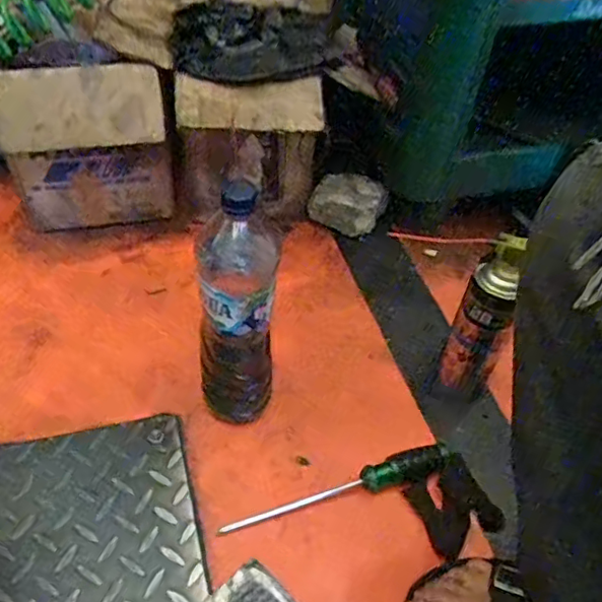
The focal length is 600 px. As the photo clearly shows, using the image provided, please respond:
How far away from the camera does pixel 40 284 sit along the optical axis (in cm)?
87.2

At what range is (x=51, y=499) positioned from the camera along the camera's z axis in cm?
63.0

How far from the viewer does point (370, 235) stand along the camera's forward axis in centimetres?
97.1

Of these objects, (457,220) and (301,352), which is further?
(457,220)

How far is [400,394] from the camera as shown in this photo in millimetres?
786

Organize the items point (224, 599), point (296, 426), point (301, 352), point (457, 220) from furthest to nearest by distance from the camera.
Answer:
point (457, 220) → point (301, 352) → point (296, 426) → point (224, 599)

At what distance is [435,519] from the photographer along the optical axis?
648 millimetres

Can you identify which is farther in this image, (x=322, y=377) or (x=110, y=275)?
(x=110, y=275)

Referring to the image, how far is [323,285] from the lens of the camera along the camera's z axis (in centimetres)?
90.4

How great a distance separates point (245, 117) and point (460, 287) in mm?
412

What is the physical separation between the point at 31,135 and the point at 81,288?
0.222 meters

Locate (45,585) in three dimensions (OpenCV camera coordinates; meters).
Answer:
(-0.255, 0.284, 0.568)

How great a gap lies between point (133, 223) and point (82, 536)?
532 mm

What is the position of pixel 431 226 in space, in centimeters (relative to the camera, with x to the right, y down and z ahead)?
(20.8, -11.7, 97.9)

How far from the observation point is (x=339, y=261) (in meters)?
0.957

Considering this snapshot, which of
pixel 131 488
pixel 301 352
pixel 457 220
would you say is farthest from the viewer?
pixel 457 220

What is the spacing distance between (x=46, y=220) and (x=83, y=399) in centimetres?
36.7

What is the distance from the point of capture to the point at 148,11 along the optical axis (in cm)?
90.2

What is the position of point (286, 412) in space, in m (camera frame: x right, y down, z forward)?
(-0.018, 0.141, 0.746)

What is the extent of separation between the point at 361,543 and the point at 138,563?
23.6 cm

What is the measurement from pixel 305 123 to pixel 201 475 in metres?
0.457

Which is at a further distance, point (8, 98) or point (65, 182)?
point (65, 182)

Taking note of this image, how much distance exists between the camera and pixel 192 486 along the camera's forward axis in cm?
66.0
